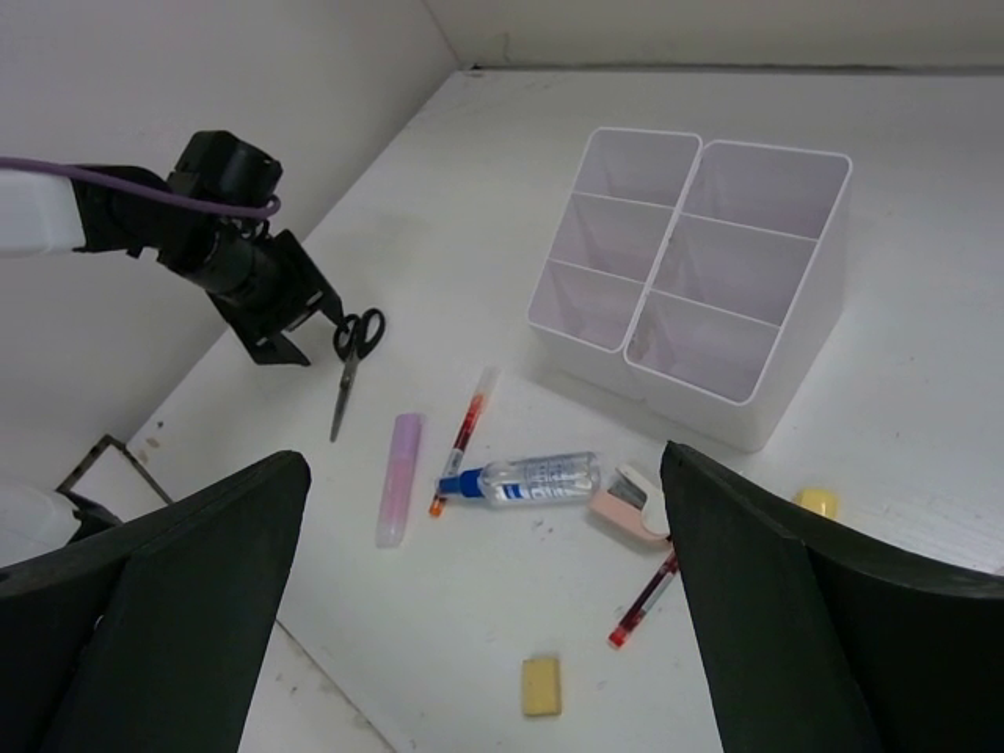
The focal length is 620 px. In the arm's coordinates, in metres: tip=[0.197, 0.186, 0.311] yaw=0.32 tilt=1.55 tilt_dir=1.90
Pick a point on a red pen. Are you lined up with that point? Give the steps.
Red pen: at (661, 581)
Where the gripper would land if lowered straight down: (702, 699)
Error right in the image ≈ -0.012 m
Error up in the image ≈ 0.070 m
Image right, in the arm's axes = (cos(yaw), sin(yaw)) = (cos(0.32), sin(0.32)) = (0.949, 0.315)
Image up, in the arm's axes = (-sin(yaw), cos(yaw)) = (-0.315, 0.949)
Move = error right * image right + error up * image up = -0.012 * (0.949, 0.315) + 0.070 * (-0.315, 0.949) = (-0.033, 0.063) m
Goal = tip + move = (0.197, 0.186) + (-0.033, 0.063) = (0.164, 0.249) m
Length of the move = sqrt((-0.033)^2 + 0.063^2) = 0.071 m
Lined up (within 0.02 m)? 0.071 >= 0.02, so no
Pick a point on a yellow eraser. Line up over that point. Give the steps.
Yellow eraser: at (542, 673)
Where the gripper would land if lowered straight down: (702, 699)
Error right in the image ≈ -0.096 m
Error up in the image ≈ 0.022 m
Image right, in the arm's axes = (cos(yaw), sin(yaw)) = (cos(0.32), sin(0.32)) = (0.949, 0.315)
Image up, in the arm's axes = (-sin(yaw), cos(yaw)) = (-0.315, 0.949)
Move = error right * image right + error up * image up = -0.096 * (0.949, 0.315) + 0.022 * (-0.315, 0.949) = (-0.098, -0.009) m
Goal = tip + move = (0.197, 0.186) + (-0.098, -0.009) = (0.099, 0.177) m
Length of the move = sqrt((-0.098)^2 + (-0.009)^2) = 0.098 m
Already lined up (within 0.02 m)? 0.098 >= 0.02, so no
